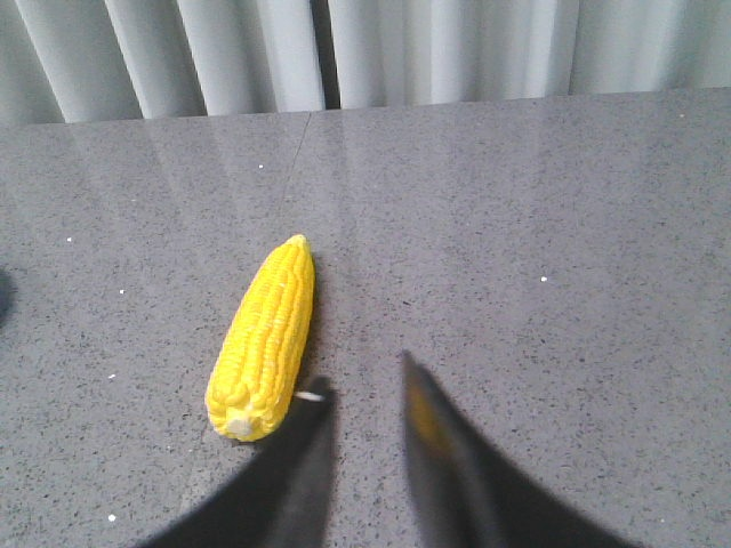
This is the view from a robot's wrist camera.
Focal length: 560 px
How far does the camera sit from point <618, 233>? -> Approximately 46.1 cm.
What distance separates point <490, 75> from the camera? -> Approximately 69.8 cm.
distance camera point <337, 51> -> Approximately 68.3 cm.
